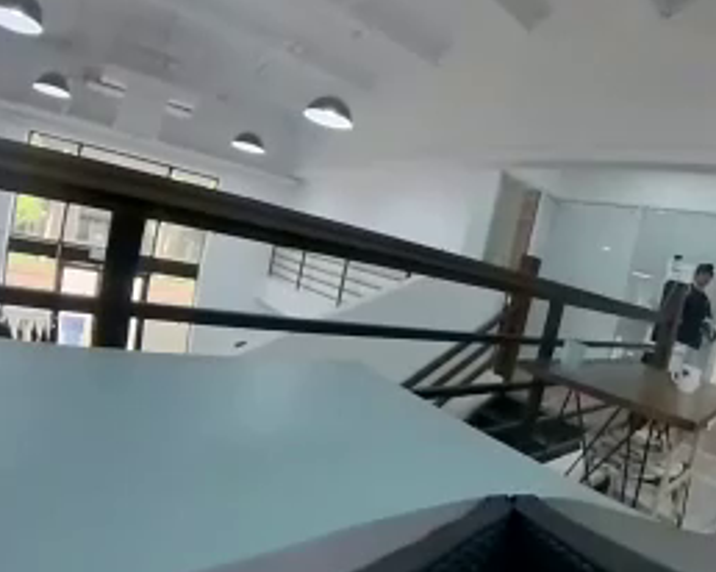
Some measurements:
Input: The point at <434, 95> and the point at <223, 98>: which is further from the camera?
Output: point at <223, 98>
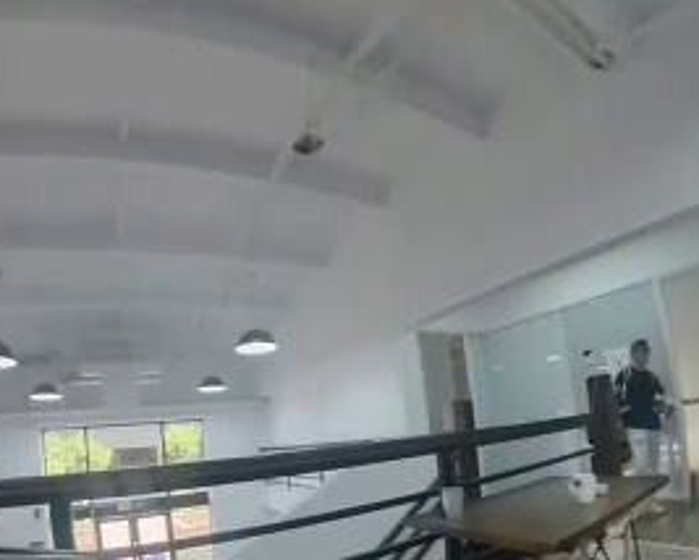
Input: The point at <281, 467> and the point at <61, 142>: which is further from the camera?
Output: point at <61, 142>
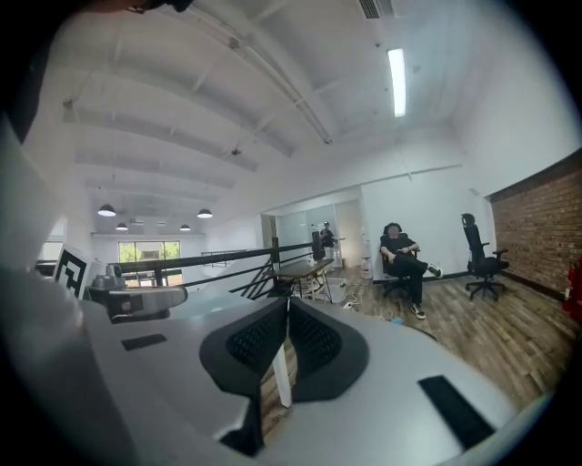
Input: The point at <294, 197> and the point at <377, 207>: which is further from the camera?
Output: point at <294, 197>
